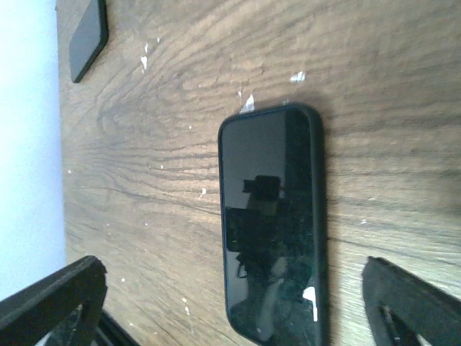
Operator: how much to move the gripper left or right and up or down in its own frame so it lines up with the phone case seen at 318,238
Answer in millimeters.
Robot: right 45, then down 23
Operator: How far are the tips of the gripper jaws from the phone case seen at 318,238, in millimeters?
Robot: 71
